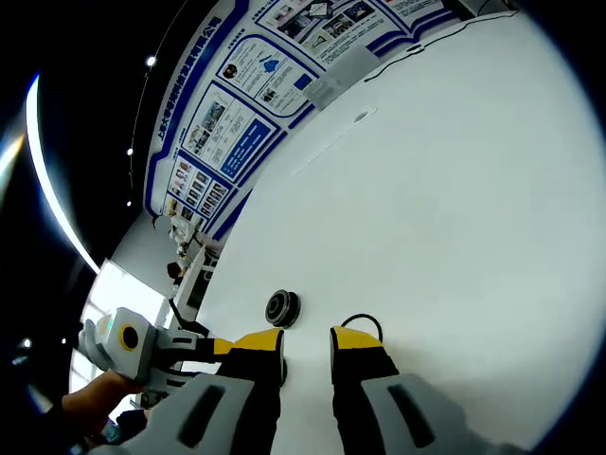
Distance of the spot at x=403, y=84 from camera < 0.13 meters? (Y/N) N.
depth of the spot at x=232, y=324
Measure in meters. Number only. 0.322
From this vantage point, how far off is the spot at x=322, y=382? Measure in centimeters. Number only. 13.0
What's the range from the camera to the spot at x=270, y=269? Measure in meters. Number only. 0.320
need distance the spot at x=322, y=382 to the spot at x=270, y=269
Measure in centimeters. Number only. 21.3
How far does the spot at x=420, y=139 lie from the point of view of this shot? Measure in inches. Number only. 7.7
